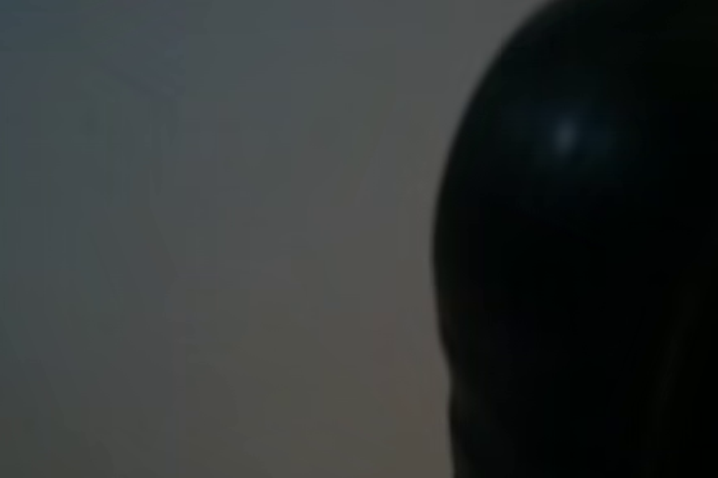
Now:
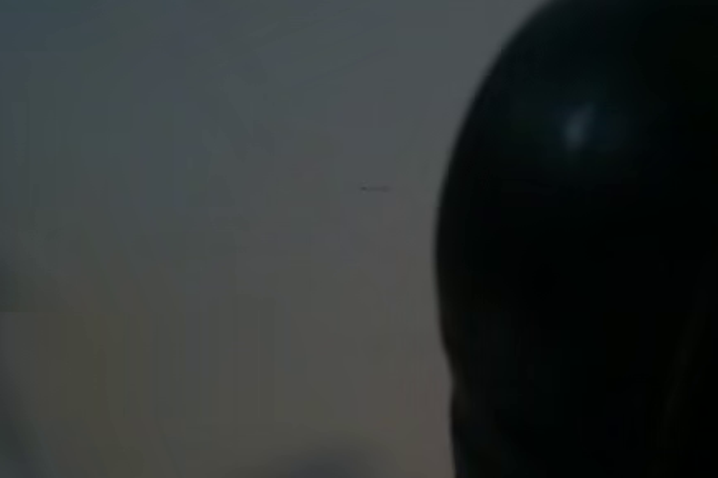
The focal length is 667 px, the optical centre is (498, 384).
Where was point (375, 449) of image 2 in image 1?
[284, 471]
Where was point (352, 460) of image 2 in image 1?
out of view
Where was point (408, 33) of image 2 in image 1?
[280, 190]
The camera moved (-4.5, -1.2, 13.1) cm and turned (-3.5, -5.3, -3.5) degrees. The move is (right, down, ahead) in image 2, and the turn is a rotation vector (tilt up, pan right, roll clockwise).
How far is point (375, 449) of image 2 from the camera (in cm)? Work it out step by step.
Same point in image 1: (284, 471)
Lens distortion: small
Corrected for the turn = (284, 471) rotated by (3.5, 5.3, 3.5) degrees = (348, 417)
Parallax in y = 417 - 449 = -32 px
Pixels from centre = 417 - 384 = 33 px
Depth = (focal length × move down - pixels from centre × move ahead) / parallax = (667 × (-1.2) - 33 × 13.1) / (-32) = (-800.4 - 432.3) / (-32) = -1232.7 / (-32) = 38.5 cm
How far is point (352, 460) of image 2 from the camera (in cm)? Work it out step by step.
Same point in image 1: out of view, so can't triangulate
Estimated depth ≈ 39.8 cm
